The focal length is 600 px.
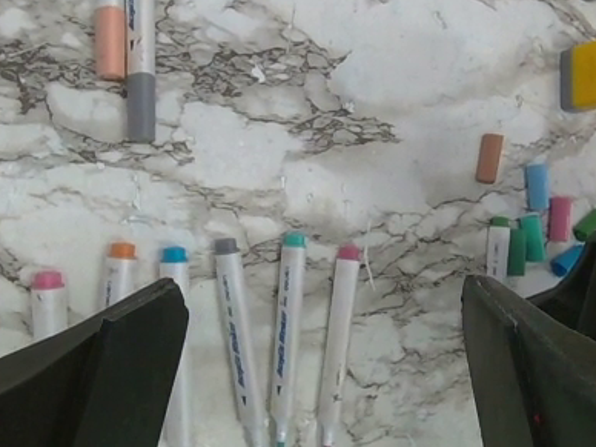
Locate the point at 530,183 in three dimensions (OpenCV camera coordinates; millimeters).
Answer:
(155, -27, 388)

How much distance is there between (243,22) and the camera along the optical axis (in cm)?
30.9

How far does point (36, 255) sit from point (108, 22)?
0.351 ft

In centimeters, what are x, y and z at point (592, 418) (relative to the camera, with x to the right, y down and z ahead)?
(3.6, 2.4, 7.0)

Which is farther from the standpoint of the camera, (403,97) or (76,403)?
(403,97)

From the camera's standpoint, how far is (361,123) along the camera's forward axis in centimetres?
33.8

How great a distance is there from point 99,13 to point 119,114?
45 mm

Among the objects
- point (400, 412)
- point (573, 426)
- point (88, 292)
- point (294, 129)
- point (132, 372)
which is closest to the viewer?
point (573, 426)

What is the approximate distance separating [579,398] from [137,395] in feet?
0.266

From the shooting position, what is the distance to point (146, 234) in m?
0.288

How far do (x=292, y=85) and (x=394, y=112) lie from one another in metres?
0.065

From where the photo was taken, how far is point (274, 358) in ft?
1.024

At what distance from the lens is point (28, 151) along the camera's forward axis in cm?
26.8

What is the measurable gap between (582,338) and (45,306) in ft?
0.739

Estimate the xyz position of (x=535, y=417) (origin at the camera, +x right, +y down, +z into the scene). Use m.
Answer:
(0.037, 0.031, 0.092)

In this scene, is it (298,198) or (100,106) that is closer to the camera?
(100,106)

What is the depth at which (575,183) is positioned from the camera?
413mm

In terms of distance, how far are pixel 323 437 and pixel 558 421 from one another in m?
0.257

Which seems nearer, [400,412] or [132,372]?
[132,372]

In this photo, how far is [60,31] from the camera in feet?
0.897

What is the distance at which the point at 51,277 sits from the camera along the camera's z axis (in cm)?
26.4

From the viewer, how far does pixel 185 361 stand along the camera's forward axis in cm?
28.8

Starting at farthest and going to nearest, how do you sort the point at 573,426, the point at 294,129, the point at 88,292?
the point at 294,129
the point at 88,292
the point at 573,426
